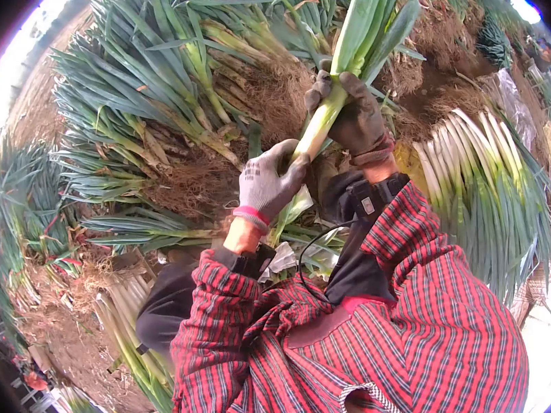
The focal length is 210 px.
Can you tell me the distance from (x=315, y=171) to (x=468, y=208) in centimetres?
68.9

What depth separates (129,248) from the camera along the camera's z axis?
0.823 metres

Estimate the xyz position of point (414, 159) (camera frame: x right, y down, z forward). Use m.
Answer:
(0.596, -0.212, 0.760)

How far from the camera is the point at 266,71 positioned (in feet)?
1.758

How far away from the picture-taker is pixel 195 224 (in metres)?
0.766

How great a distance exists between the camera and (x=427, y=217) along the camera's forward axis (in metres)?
0.257

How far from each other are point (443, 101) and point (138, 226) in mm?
1427

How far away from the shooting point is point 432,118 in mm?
686

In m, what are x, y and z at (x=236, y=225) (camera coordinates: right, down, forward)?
(-0.054, 0.026, 0.293)

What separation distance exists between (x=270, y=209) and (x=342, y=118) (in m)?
0.176

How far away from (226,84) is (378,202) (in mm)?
601

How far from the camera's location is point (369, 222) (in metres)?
0.300

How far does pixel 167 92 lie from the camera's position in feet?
1.755

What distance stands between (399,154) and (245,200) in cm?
76.7

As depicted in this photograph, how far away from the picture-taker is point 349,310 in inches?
10.46

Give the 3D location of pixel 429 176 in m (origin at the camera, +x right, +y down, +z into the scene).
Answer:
(0.637, -0.135, 0.704)

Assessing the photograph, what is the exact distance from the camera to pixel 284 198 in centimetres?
28.0
